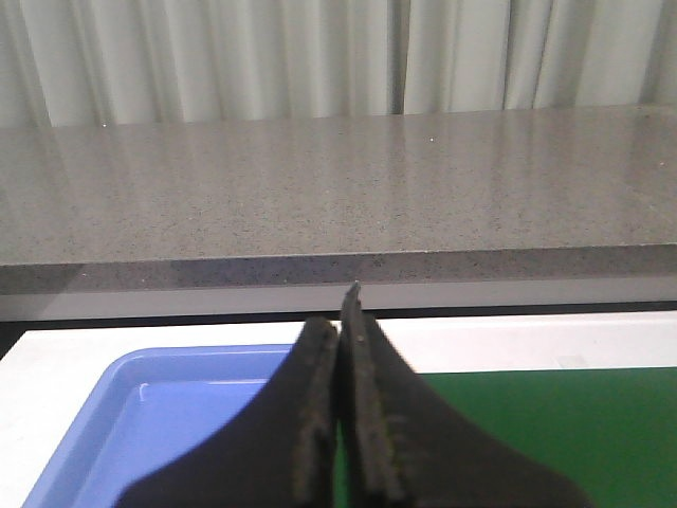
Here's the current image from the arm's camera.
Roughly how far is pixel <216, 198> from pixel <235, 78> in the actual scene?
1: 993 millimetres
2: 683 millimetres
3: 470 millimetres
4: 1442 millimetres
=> 3
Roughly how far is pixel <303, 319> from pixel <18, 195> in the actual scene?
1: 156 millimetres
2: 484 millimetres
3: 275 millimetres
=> 2
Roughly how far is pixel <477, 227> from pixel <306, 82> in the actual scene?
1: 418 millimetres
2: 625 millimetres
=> 2
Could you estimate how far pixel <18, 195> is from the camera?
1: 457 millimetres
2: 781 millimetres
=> 2
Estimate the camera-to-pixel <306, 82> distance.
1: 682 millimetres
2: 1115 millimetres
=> 2
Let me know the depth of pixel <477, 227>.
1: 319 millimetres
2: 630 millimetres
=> 2
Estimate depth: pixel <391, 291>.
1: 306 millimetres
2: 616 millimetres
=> 2
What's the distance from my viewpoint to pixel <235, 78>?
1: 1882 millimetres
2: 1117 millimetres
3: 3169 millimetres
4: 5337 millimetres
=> 2
